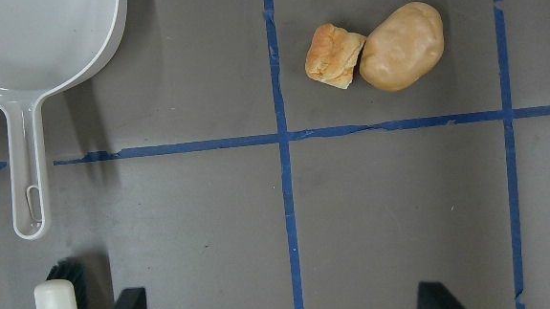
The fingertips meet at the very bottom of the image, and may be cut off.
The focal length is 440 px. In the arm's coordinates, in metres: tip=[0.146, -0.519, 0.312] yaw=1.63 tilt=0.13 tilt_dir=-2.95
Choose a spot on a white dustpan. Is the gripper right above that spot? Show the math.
White dustpan: pixel (32, 17)
Going straight down, the gripper lands at: (264, 192)
Offset right in the picture ≈ -0.241 m
Offset up in the picture ≈ 0.193 m
Picture right, in the arm's axes = (cos(yaw), sin(yaw)) = (cos(1.63), sin(1.63)) = (-0.059, 0.998)
Picture up, in the arm's axes = (-sin(yaw), cos(yaw)) = (-0.998, -0.059)
Move = offset right · picture right + offset up · picture up = -0.241 · (-0.059, 0.998) + 0.193 · (-0.998, -0.059) = (-0.178, -0.252) m
Goal = tip + move = (0.146, -0.519) + (-0.178, -0.252) = (-0.032, -0.771) m
Distance to move = √((-0.178)² + (-0.252)²) = 0.309 m
Lined up (within 0.02 m)? 0.309 ≥ 0.02, so no
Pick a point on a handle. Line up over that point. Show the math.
Handle: pixel (26, 135)
Going straight down, the gripper lands at: (264, 192)
Offset right in the picture ≈ -0.218 m
Offset up in the picture ≈ 0.066 m
Picture right, in the arm's axes = (cos(yaw), sin(yaw)) = (cos(1.63), sin(1.63)) = (-0.059, 0.998)
Picture up, in the arm's axes = (-sin(yaw), cos(yaw)) = (-0.998, -0.059)
Move = offset right · picture right + offset up · picture up = -0.218 · (-0.059, 0.998) + 0.066 · (-0.998, -0.059) = (-0.053, -0.221) m
Goal = tip + move = (0.146, -0.519) + (-0.053, -0.221) = (0.093, -0.740) m
Distance to move = √((-0.053)² + (-0.221)²) = 0.227 m
Lined up already (within 0.02 m)? 0.227 ≥ 0.02, so no
